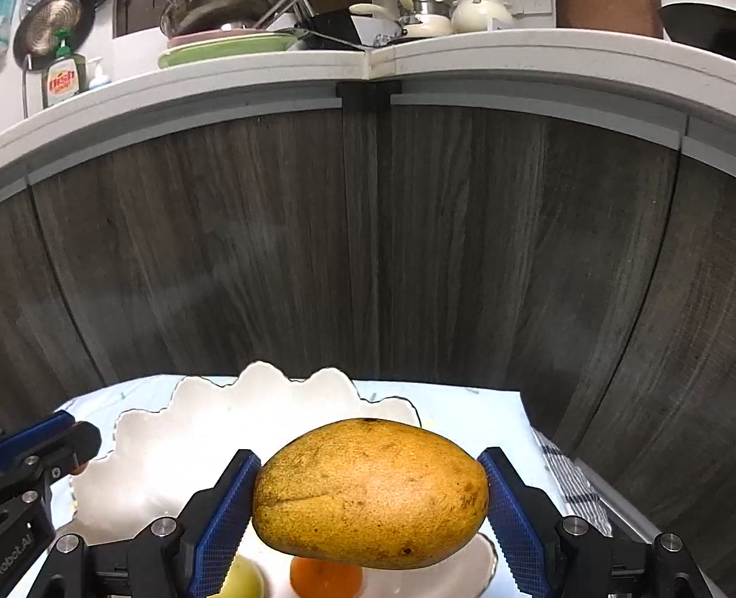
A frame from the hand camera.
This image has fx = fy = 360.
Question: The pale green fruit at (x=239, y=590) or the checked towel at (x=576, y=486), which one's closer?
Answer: pale green fruit

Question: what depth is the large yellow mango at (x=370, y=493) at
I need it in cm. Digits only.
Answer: 8.7

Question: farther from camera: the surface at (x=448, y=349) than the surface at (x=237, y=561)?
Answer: yep

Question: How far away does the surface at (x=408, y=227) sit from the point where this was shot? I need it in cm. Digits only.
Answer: 47.8

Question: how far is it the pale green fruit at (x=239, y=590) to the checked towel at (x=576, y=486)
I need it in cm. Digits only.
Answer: 27.1

